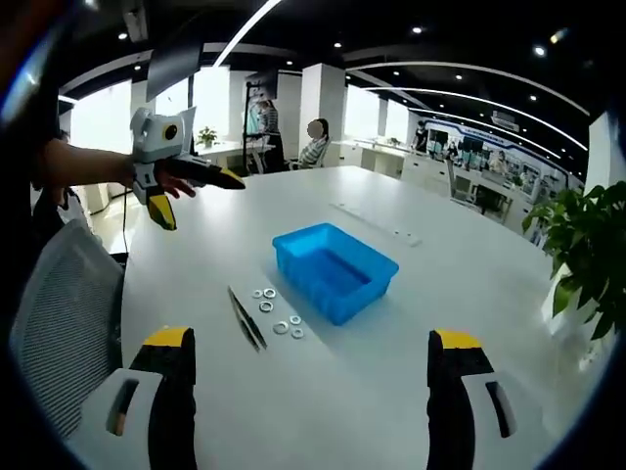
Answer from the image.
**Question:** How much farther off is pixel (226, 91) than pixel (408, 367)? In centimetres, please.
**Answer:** Approximately 275.0 centimetres

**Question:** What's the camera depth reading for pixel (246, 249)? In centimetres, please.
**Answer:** Approximately 38.9 centimetres

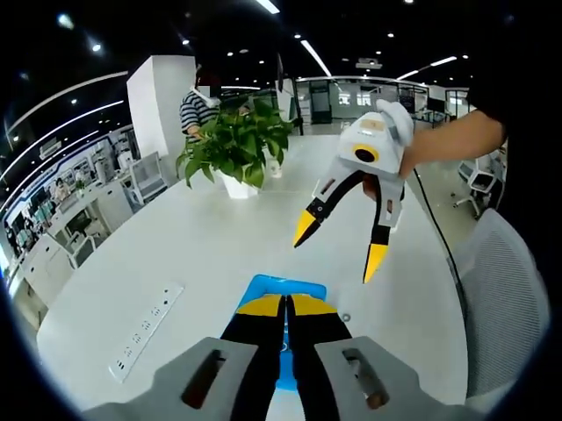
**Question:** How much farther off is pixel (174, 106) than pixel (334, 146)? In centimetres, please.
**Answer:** Approximately 113.1 centimetres

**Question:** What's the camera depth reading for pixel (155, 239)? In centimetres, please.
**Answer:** Approximately 50.6 centimetres

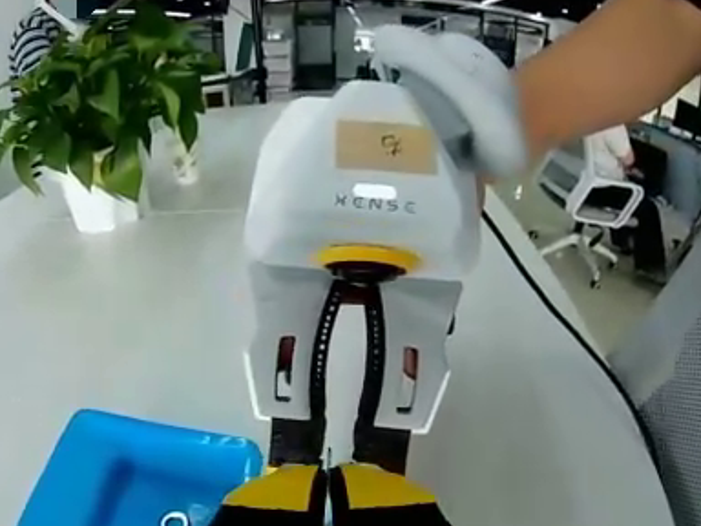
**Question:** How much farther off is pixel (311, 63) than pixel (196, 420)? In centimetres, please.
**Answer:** Approximately 527.0 centimetres

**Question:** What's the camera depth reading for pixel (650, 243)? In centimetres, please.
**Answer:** Approximately 179.1 centimetres

